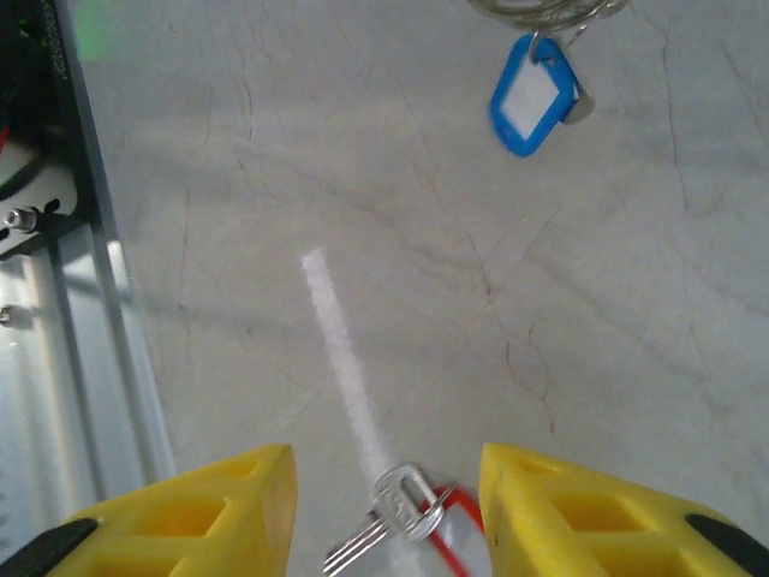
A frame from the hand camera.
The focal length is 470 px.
### If I drag the red key seen at column 415, row 515 straight toward the blue key seen at column 532, row 102, which way does it move in the image, right or left?
Right.

### Would it be wrong to deny that the red key seen at column 415, row 515 is to the right of the blue key seen at column 532, row 102, from the camera's perspective?
No.

